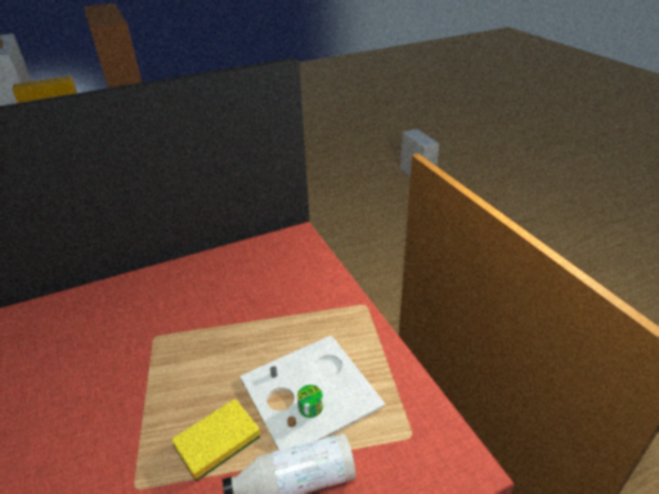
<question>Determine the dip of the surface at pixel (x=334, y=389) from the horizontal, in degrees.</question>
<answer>0°.</answer>
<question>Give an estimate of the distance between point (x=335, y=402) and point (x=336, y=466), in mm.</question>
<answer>144 mm.</answer>
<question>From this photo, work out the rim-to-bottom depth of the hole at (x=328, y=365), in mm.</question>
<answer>7 mm.</answer>
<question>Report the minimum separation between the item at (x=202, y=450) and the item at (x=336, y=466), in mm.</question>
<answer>41 mm.</answer>
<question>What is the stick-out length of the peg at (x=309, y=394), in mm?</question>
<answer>32 mm.</answer>
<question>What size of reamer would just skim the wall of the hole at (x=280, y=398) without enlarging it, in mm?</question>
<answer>48 mm.</answer>
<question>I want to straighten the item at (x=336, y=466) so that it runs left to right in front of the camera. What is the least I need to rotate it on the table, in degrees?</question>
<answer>15°.</answer>
